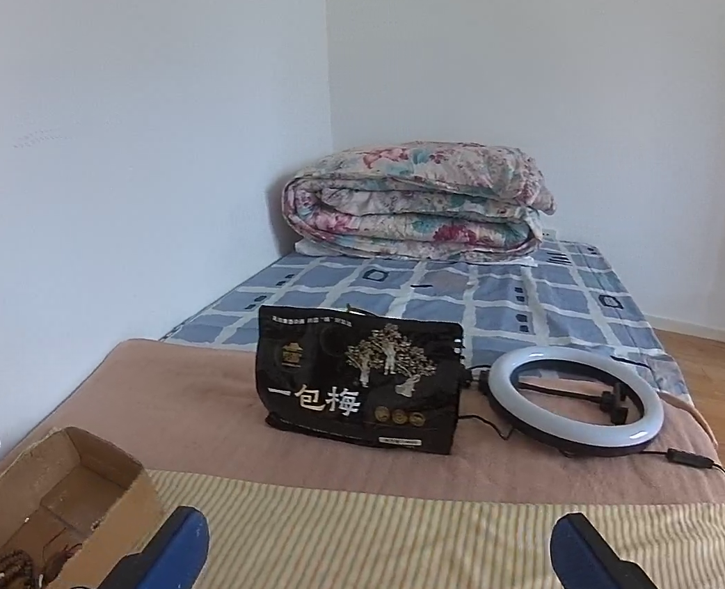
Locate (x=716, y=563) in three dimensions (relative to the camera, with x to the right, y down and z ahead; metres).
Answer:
(0.349, 0.235, 0.245)

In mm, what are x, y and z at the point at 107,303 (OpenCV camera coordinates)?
(-473, -5, 701)

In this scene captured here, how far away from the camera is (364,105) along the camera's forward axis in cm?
156.0

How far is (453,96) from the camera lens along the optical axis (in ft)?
4.773

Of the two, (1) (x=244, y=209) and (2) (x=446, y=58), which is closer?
(1) (x=244, y=209)

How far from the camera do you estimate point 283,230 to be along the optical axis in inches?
52.97

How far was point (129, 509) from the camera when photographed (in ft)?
1.067

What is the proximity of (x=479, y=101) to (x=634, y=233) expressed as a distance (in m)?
0.756

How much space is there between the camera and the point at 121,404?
0.567m

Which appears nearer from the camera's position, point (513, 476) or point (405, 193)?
point (513, 476)

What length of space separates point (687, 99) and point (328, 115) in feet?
4.556

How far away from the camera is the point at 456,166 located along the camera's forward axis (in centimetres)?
107.8

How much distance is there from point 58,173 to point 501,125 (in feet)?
4.542

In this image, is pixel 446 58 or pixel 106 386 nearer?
pixel 106 386

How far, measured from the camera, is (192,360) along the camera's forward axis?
676 millimetres

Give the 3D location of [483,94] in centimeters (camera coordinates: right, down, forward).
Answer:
(42.6, -75.9, 142.2)

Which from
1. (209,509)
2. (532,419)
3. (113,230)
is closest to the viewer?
(209,509)

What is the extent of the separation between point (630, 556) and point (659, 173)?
151.5 cm

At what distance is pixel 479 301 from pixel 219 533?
0.720 metres

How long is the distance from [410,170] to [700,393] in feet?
3.765

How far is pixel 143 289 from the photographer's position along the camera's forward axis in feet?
2.608

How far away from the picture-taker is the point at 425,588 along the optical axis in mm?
287

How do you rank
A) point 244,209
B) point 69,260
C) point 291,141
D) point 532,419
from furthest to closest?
point 291,141, point 244,209, point 69,260, point 532,419
